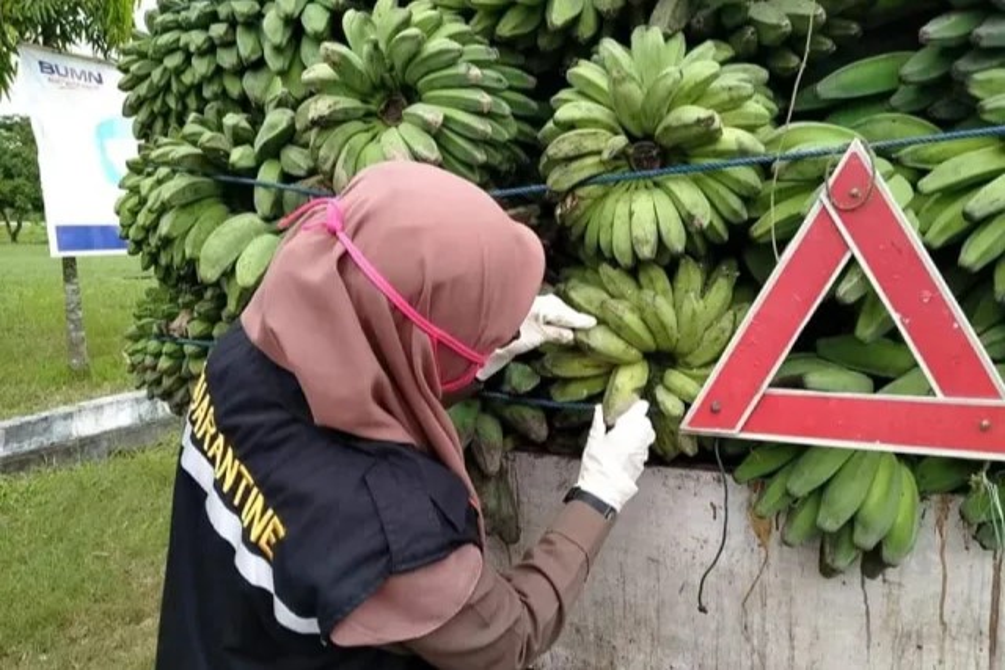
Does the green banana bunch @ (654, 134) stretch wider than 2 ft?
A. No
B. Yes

A

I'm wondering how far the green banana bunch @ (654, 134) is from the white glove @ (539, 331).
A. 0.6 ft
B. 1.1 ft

B

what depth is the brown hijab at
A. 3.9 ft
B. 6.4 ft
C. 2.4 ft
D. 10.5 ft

B

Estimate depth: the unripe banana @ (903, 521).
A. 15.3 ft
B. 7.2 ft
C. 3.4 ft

B

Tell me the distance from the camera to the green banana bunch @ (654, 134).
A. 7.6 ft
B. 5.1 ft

A

